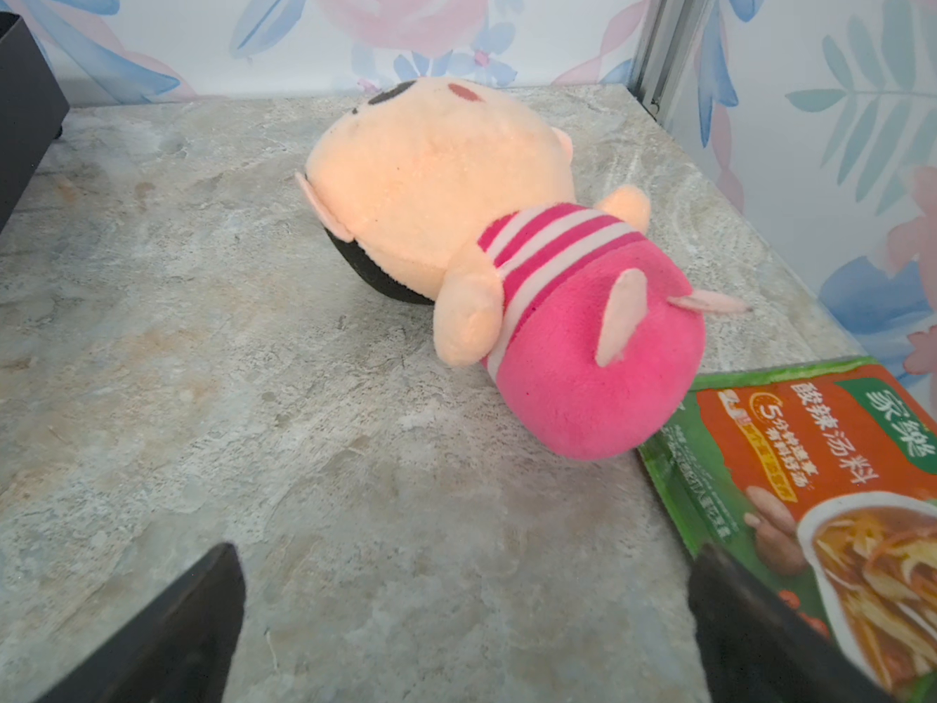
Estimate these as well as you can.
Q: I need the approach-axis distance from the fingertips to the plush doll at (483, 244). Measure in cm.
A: 11.0 cm
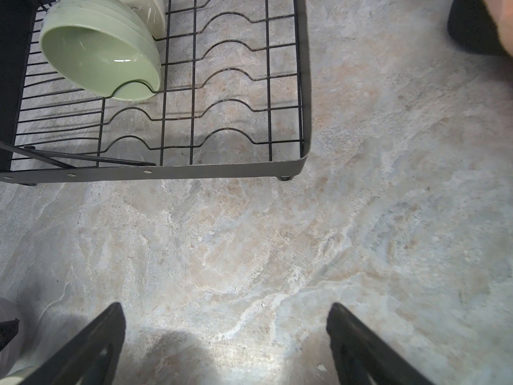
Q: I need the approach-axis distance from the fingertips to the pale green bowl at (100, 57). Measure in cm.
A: 24.1 cm
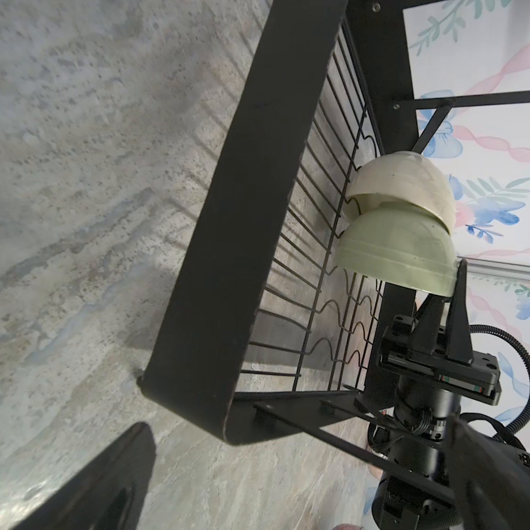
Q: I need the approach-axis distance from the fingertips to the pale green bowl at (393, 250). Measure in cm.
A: 16.5 cm
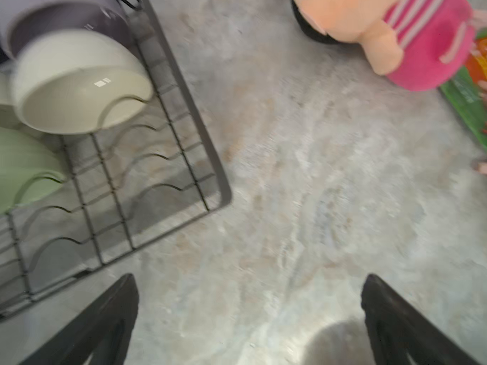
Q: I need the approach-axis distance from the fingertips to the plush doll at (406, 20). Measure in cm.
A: 18.8 cm
